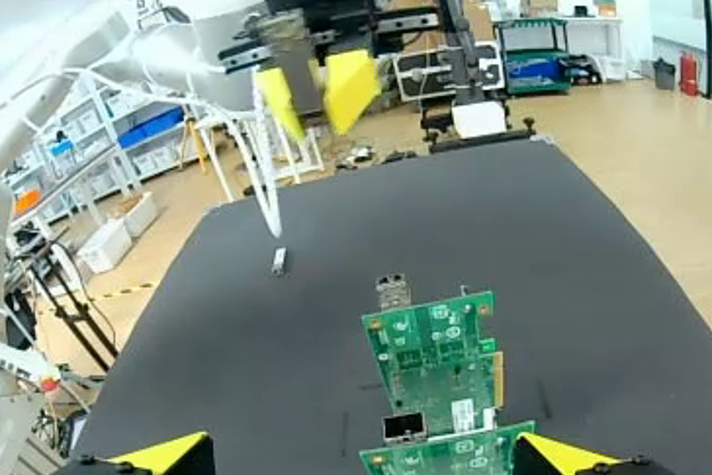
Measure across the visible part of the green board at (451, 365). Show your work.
Actual size ≈ 6.8 cm
Opposite edges: (383, 379), (502, 356)
Apparent size = √((502 - 383)² + (379 - 356)²) = 121 px
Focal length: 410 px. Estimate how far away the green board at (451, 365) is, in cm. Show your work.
Depth = focal length × actual size / apparent size = 410 × 6.8 / 121 = 23.0 cm
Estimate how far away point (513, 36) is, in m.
3.105
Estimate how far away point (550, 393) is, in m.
0.303
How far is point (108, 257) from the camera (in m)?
2.625
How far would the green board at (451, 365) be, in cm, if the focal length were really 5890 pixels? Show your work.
Depth = focal length × actual size / apparent size = 5890 × 6.8 / 121 = 331.0 cm
